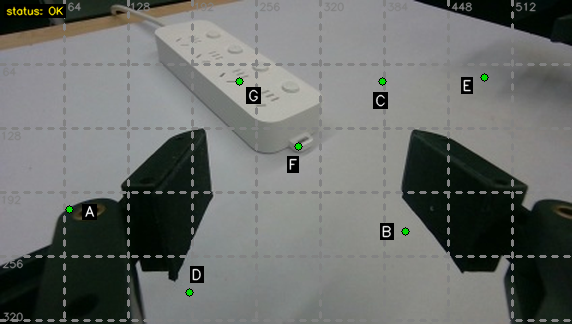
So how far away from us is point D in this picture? 15.6 cm
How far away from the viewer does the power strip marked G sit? 24.9 cm
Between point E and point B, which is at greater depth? point E
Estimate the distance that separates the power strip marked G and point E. 30.4 cm
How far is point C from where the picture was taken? 32.8 cm
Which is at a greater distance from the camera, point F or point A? point F
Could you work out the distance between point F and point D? 12.8 cm
